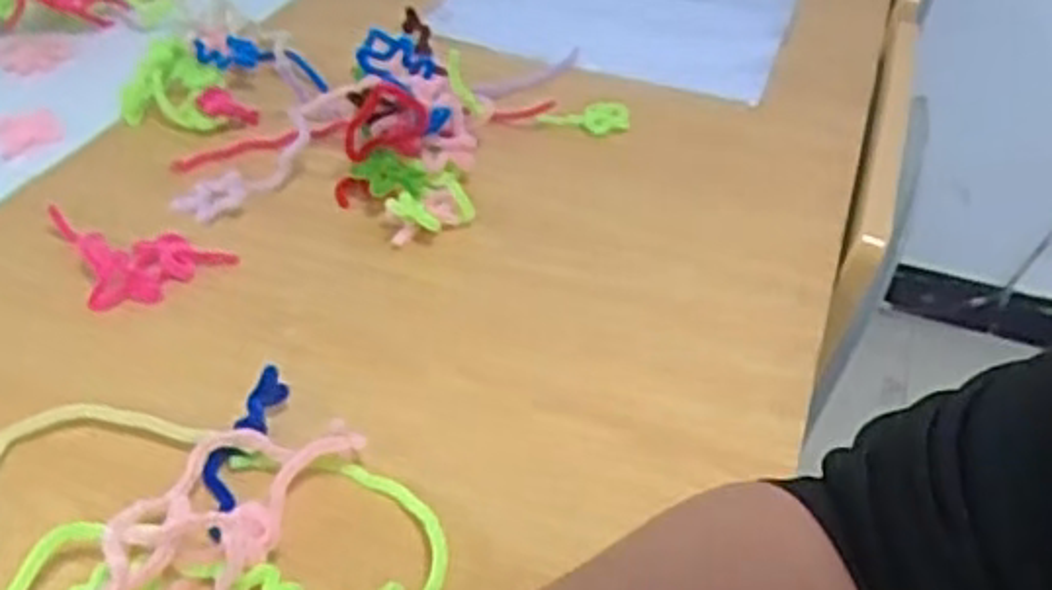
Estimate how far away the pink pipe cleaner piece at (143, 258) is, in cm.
67.8
